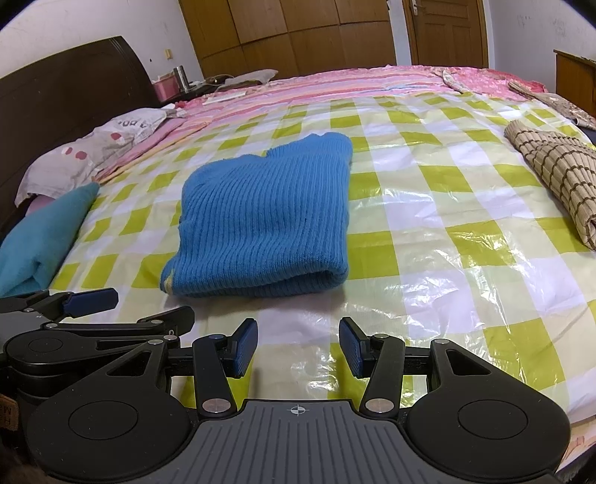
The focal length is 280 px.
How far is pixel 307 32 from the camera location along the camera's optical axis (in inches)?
66.16

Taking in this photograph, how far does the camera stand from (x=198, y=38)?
1.739 m

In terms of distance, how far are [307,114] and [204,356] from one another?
589mm

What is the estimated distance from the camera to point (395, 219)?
0.255 m

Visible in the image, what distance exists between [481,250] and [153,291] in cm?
31.5

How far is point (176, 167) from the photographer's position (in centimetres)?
48.6

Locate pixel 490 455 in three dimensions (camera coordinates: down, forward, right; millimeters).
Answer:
(39, 34, 37)

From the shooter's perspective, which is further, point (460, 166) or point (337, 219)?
point (460, 166)

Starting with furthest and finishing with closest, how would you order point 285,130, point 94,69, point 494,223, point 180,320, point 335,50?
point 335,50 → point 94,69 → point 285,130 → point 494,223 → point 180,320

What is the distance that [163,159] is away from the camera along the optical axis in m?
0.577

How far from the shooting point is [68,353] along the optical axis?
3.14 inches

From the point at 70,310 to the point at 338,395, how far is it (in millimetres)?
191

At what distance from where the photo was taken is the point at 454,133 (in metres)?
0.356

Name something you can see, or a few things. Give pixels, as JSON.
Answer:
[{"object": "brown checked cloth", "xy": [559, 175]}]

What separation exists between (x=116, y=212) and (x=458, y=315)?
52.3 cm

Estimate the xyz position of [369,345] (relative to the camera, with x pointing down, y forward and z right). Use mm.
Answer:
(33, 97, 26)

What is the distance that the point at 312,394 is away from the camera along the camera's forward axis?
6.23 inches

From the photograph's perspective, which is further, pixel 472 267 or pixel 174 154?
pixel 174 154
